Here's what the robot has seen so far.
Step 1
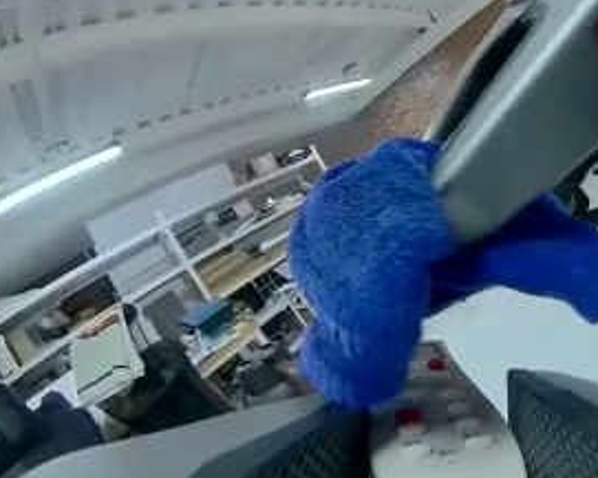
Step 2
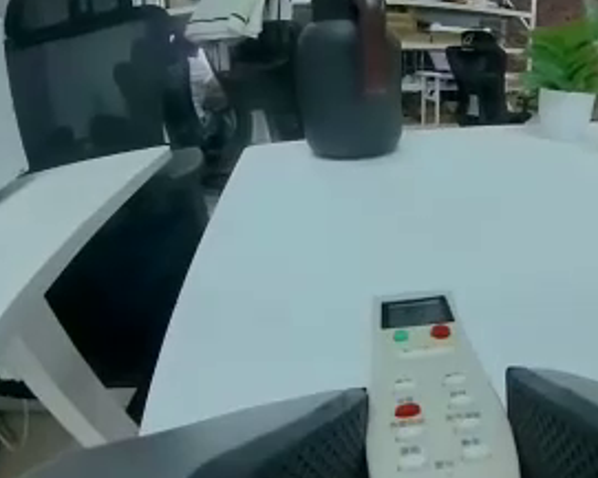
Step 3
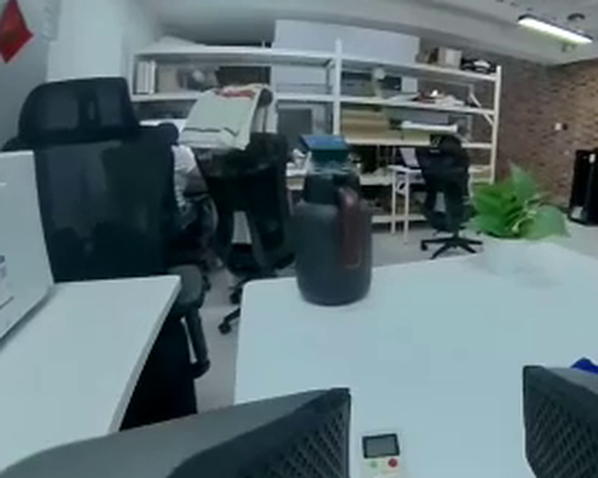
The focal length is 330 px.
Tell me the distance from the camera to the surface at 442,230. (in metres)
About 2.51 metres.
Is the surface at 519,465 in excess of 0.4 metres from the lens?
No
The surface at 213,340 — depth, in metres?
The depth is 1.93 metres.
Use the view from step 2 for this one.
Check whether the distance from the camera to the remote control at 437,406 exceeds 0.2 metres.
No
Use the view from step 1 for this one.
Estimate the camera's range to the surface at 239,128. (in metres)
I'd estimate 4.46 metres.
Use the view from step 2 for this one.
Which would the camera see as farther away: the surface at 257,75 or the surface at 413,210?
The surface at 257,75, by depth.
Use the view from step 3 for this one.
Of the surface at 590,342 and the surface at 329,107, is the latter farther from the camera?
Yes
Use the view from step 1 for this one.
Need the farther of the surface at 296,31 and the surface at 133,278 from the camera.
The more distant is the surface at 133,278.
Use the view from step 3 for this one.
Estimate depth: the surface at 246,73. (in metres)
It's roughly 4.71 metres from the lens.
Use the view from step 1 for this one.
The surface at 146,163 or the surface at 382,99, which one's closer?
Going with the surface at 146,163.
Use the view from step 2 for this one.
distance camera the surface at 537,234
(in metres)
Maybe 0.20 metres.
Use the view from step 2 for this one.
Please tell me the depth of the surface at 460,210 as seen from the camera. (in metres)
0.25 metres from the camera.
